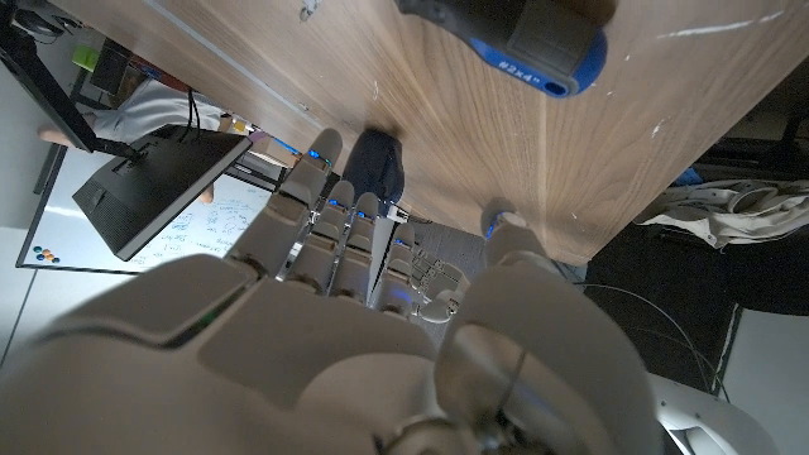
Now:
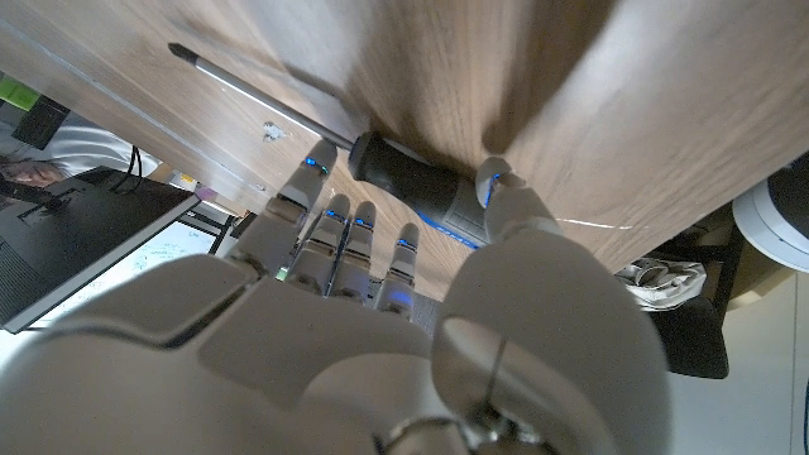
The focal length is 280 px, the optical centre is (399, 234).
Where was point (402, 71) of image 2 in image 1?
out of view
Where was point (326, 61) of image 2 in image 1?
out of view
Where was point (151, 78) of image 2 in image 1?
out of view
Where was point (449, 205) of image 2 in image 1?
[516, 20]
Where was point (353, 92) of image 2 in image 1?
out of view
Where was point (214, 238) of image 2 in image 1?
[270, 193]
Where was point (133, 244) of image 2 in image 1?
[202, 185]
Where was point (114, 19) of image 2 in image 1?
out of view
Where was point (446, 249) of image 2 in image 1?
[501, 149]
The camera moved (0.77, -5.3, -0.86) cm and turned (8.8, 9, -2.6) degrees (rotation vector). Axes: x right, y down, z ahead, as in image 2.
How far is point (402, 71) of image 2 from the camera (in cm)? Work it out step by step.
Same point in image 1: out of view, so can't triangulate
Depth: about 11.5 cm
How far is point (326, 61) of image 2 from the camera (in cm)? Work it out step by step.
Same point in image 1: out of view, so can't triangulate
Depth: about 12.5 cm
